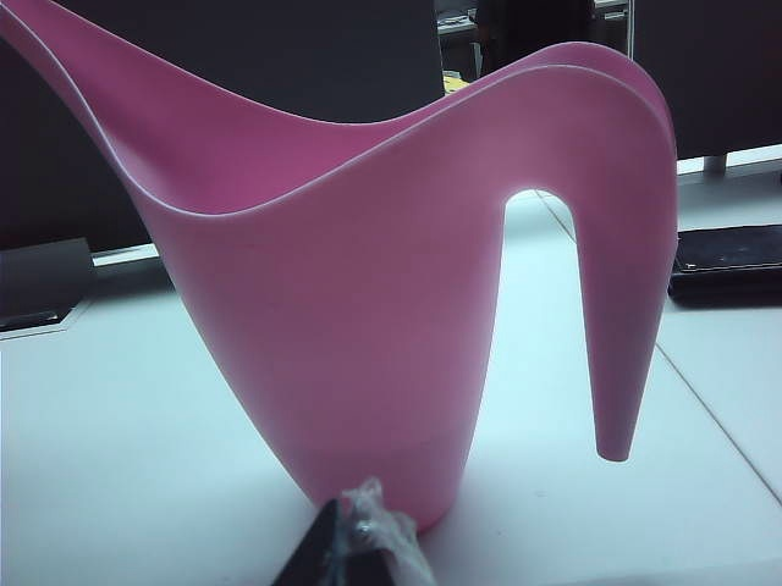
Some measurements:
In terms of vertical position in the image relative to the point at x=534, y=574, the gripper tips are further up.
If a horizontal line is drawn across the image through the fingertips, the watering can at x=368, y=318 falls above it.
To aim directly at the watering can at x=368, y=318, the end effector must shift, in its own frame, down.
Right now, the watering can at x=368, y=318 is 3.7 inches from the gripper tips.
